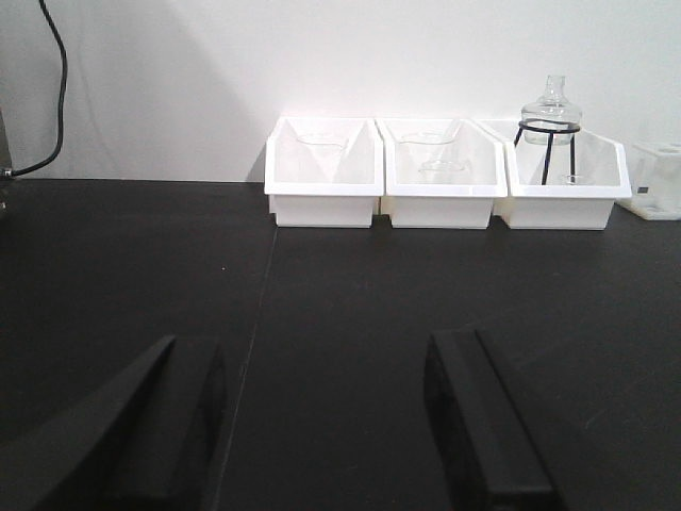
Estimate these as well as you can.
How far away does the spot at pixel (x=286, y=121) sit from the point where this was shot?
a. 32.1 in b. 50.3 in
a

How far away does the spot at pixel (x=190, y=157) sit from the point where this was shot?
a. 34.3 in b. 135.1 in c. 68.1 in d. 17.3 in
a

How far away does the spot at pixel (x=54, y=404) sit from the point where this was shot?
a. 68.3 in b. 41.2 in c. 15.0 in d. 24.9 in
c

